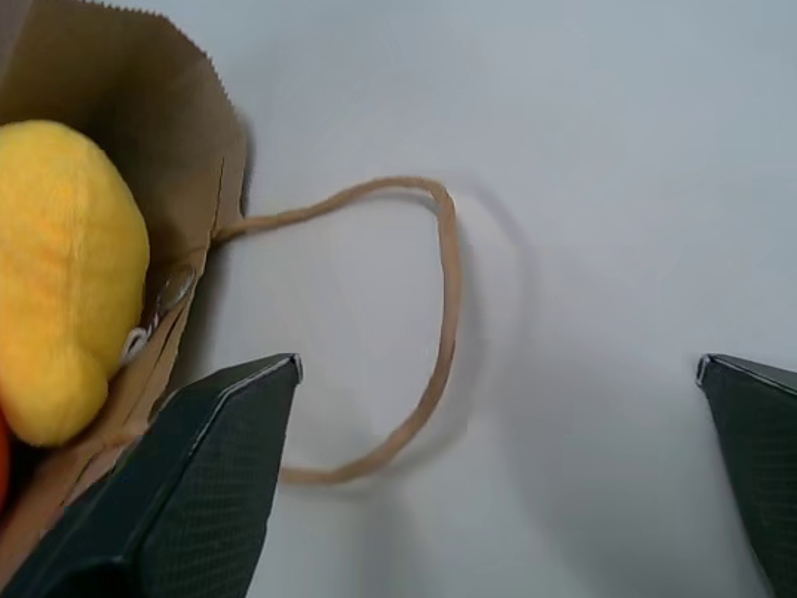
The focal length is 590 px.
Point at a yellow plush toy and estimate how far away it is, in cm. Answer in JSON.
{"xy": [70, 233], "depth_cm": 15.1}
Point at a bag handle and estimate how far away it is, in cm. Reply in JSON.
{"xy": [370, 463], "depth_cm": 12.0}
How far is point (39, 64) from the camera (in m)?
0.164
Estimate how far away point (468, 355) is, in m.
0.124
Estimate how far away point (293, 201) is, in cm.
18.0
